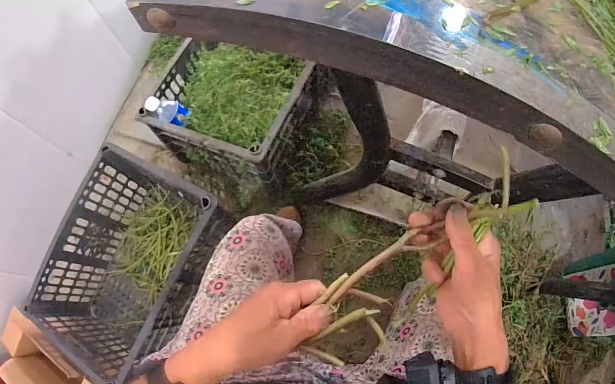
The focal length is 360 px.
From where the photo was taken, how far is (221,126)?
2.551 ft

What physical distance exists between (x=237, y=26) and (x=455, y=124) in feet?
1.35

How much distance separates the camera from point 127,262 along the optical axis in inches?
36.28

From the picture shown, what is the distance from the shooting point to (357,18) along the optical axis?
240 mm

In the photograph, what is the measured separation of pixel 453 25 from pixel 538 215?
3.222 ft

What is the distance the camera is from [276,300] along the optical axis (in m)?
0.27

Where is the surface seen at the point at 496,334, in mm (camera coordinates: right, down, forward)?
(160, 109, 246)

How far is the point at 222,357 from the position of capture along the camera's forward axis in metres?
0.25

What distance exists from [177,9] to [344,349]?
85.5cm

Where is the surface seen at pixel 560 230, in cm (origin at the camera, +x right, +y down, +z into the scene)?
(82.9, 8.5, 94.4)

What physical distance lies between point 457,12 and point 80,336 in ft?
3.23

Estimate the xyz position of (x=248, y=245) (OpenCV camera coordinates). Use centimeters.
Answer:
(-7.9, 7.0, 46.5)

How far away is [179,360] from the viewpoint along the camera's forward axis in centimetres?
24.6

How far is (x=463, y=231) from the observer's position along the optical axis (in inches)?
10.79

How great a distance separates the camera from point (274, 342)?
0.834 feet

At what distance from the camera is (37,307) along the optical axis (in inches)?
26.73

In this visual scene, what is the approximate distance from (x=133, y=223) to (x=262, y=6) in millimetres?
875
